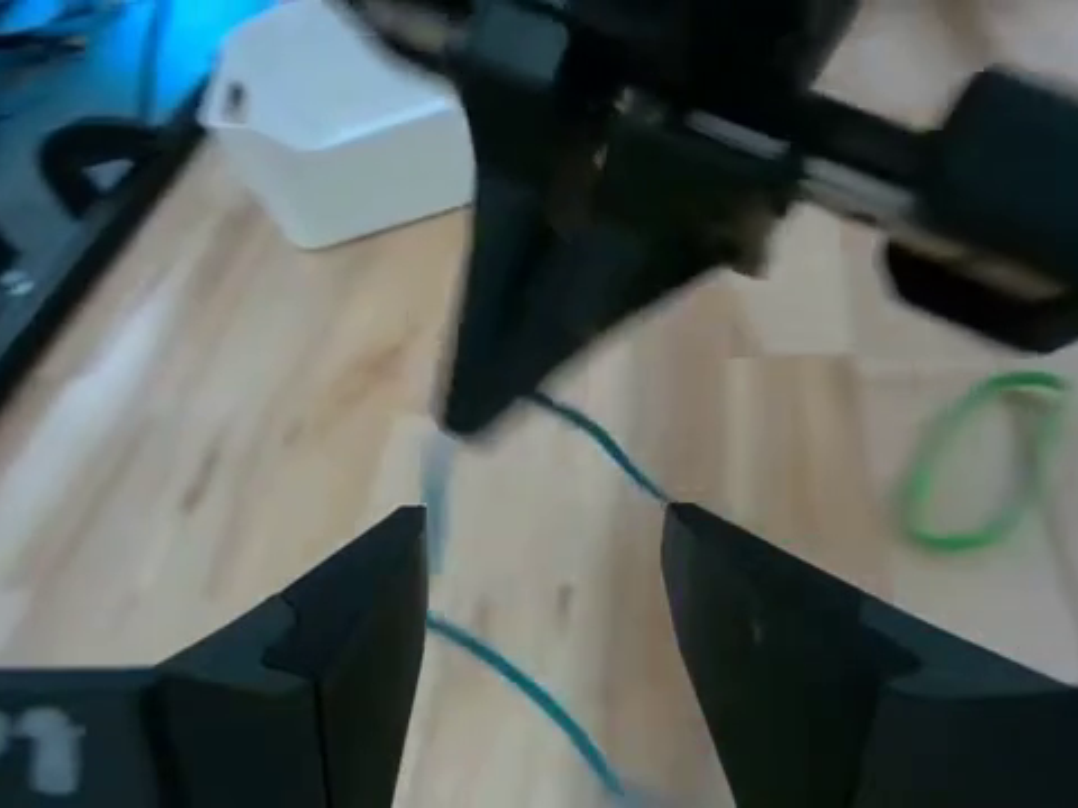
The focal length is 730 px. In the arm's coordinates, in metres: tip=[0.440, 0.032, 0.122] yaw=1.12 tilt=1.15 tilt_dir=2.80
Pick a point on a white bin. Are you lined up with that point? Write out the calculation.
White bin: pixel (333, 160)
Going straight down, the gripper lands at: (634, 796)
Gap right in the picture ≈ -0.099 m
Gap up in the picture ≈ 0.275 m
Picture right, in the arm's axes = (cos(yaw), sin(yaw)) = (cos(1.12), sin(1.12)) = (0.436, 0.900)
Picture up, in the arm's axes = (-sin(yaw), cos(yaw)) = (-0.900, 0.436)
Move = gap right * picture right + gap up * picture up = -0.099 * (0.436, 0.900) + 0.275 * (-0.900, 0.436) = (-0.291, 0.031) m
New position = tip + move = (0.440, 0.032) + (-0.291, 0.031) = (0.149, 0.063) m
Distance to move = sqrt((-0.291)^2 + 0.031^2) = 0.293 m
Lined up (within 0.02 m)? 0.293 >= 0.02, so no
